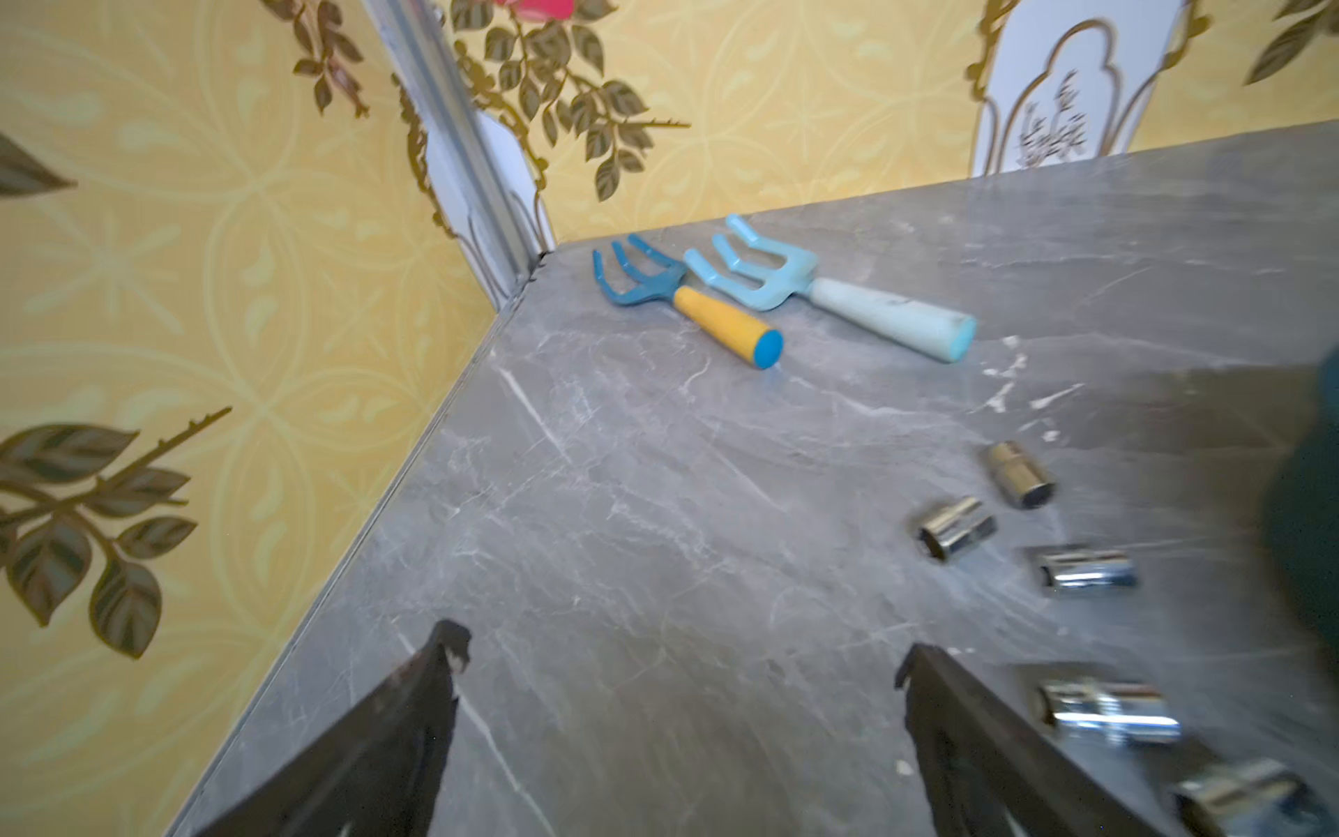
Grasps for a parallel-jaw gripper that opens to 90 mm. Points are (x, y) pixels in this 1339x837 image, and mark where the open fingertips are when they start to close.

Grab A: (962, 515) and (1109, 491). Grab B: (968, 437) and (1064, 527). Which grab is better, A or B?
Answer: B

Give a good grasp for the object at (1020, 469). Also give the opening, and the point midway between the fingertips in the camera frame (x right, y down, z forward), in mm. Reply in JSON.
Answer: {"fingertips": [[968, 489], [1057, 464]], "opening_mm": 40, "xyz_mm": [150, 29, 206]}

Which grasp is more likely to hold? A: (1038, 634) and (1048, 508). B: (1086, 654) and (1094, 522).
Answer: B

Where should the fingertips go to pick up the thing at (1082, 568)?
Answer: [[1056, 534], [1116, 626]]

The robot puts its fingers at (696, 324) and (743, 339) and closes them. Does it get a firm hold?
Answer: No

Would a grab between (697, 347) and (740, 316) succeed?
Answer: Yes

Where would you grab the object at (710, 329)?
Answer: [[682, 355], [761, 311]]

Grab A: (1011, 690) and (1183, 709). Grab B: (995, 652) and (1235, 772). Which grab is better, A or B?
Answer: A

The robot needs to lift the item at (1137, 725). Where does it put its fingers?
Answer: [[1082, 652], [1113, 781]]

